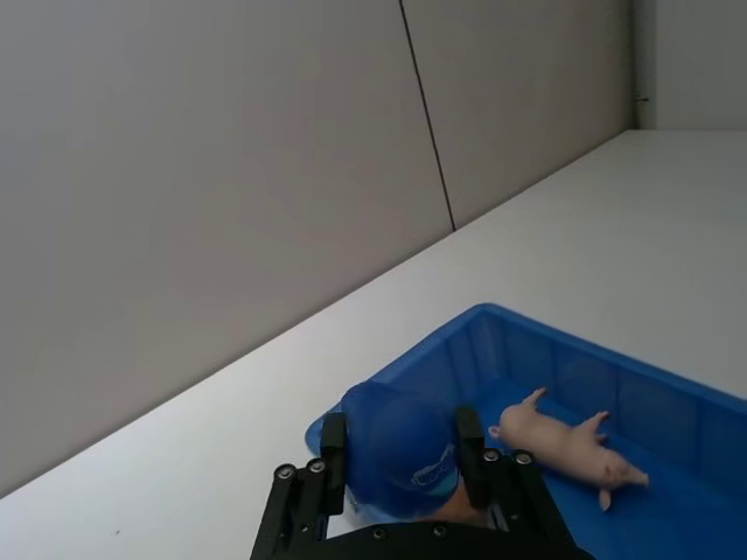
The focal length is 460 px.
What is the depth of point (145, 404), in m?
0.492
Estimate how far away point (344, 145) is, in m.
0.552
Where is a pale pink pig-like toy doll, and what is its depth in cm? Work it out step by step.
Location: (569, 449)
Edge pixels: (559, 470), (597, 413)
Size in pixels = √((597 - 559)² + (470 - 413)²) = 69 px
Physical size ≈ 4.5 cm
Distance from the camera = focal length × physical size / size in pixels = 460 × 4.5 / 69 = 30.0 cm
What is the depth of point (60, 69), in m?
0.389
